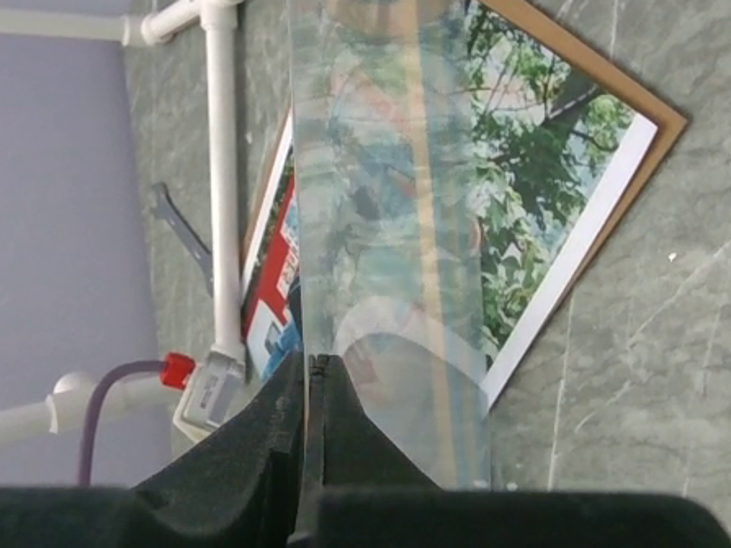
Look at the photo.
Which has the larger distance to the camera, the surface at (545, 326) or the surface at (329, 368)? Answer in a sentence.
The surface at (545, 326) is further.
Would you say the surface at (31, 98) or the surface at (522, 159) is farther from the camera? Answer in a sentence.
The surface at (31, 98) is deeper.
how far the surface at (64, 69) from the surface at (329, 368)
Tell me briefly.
36.6 in
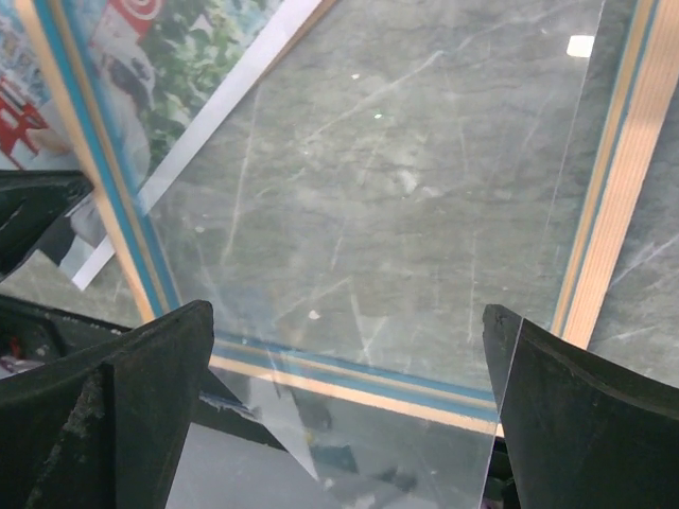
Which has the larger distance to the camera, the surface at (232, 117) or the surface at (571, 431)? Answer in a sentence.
The surface at (232, 117) is further.
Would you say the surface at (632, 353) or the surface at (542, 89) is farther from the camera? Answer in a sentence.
The surface at (632, 353) is deeper.
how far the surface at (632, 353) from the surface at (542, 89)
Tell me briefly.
6.8 in
